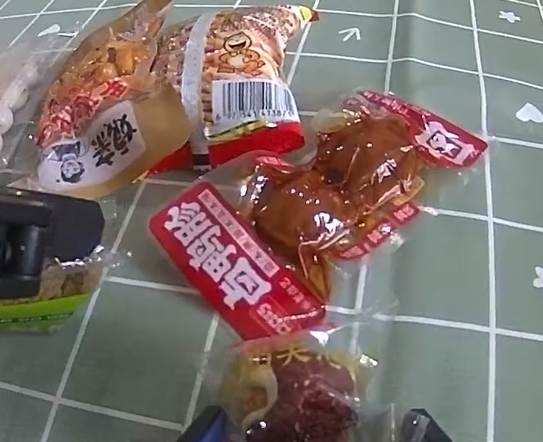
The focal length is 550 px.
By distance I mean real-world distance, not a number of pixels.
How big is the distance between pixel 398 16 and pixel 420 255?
17.3 centimetres

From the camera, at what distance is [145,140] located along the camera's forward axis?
222 mm

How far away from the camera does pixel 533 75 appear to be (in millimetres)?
271

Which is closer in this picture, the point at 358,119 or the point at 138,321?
the point at 138,321

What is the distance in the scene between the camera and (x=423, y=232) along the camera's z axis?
208mm

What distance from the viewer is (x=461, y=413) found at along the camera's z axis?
0.531 feet

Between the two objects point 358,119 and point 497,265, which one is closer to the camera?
point 497,265

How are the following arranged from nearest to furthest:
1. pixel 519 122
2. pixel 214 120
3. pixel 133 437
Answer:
pixel 133 437, pixel 214 120, pixel 519 122

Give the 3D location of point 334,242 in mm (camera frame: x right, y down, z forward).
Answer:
(22, 8, 196)

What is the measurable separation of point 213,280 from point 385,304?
0.06 metres

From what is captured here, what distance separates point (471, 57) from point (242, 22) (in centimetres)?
13.0

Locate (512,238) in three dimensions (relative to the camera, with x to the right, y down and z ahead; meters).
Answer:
(0.093, 0.005, 0.204)

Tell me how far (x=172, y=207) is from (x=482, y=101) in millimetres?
157

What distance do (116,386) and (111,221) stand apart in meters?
0.07

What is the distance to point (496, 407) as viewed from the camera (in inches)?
6.39

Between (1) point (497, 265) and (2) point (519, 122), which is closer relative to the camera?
(1) point (497, 265)

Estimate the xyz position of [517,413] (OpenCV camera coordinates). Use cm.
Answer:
(7.9, 6.0, 16.0)

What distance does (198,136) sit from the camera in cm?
22.5

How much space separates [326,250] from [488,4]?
0.757 ft

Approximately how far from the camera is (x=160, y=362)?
18.2cm

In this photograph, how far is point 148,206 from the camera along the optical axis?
226 mm

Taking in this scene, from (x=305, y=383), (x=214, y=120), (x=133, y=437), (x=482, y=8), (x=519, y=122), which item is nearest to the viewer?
(x=305, y=383)

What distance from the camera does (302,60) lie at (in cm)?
28.4
